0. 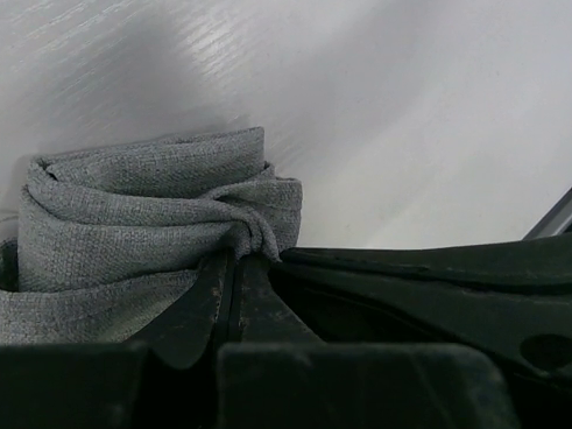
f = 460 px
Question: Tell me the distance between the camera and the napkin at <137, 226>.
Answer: 12.6 centimeters

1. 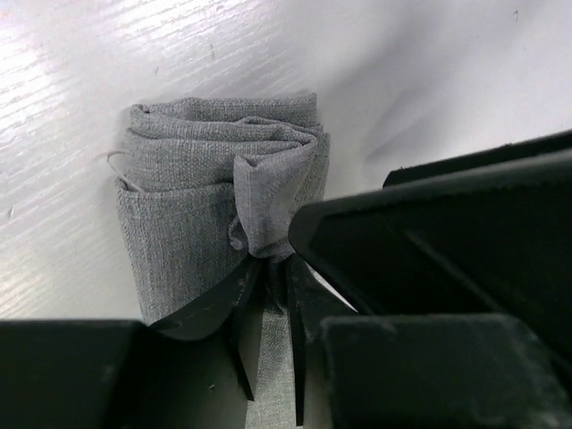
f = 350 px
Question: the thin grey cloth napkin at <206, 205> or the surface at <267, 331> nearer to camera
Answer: the thin grey cloth napkin at <206, 205>

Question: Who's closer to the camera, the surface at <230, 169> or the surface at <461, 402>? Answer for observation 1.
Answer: the surface at <461, 402>

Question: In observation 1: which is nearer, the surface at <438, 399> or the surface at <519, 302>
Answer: the surface at <438, 399>

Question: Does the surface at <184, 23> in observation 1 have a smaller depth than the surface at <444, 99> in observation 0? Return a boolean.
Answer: true

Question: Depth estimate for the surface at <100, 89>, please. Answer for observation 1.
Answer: 11.1 centimeters

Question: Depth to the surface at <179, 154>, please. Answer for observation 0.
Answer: 13.4 centimeters

